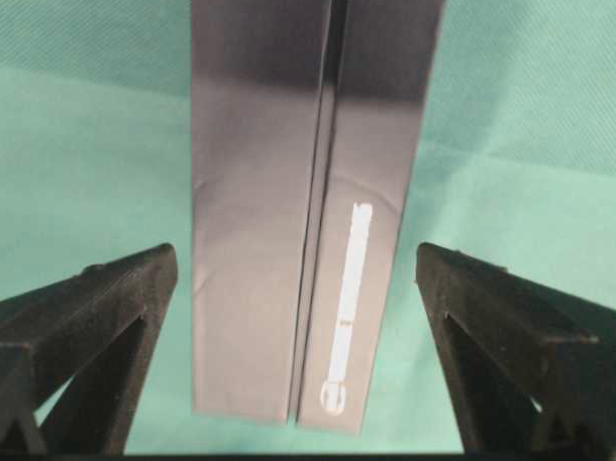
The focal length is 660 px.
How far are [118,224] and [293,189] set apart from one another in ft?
0.450

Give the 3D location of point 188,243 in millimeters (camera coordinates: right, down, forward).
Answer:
(-50, 6, 275)

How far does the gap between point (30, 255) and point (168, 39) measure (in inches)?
4.73

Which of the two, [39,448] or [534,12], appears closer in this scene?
[39,448]

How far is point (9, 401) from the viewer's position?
0.084 meters

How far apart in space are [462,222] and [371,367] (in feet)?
0.304

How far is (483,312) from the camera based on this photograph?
115 millimetres

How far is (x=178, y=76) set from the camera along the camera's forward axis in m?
0.239

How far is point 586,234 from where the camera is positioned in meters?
0.257

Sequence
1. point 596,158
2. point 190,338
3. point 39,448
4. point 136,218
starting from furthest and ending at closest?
1. point 190,338
2. point 136,218
3. point 596,158
4. point 39,448

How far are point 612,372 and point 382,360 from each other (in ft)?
0.730

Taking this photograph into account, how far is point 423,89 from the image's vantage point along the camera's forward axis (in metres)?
0.144

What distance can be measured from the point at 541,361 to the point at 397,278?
0.184m

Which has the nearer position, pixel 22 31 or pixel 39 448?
pixel 39 448

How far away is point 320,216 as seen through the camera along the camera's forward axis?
164mm

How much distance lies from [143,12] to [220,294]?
0.111 metres

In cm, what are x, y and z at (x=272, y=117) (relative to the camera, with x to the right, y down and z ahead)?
(-0.8, -2.6, 15.1)

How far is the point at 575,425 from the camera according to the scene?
0.083 meters

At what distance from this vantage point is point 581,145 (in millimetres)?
239

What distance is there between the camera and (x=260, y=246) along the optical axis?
170 millimetres

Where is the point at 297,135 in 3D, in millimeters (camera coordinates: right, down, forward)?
(-2, -22, 153)

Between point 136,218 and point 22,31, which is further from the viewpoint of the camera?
point 136,218

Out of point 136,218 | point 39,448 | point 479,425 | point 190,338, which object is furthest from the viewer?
point 190,338
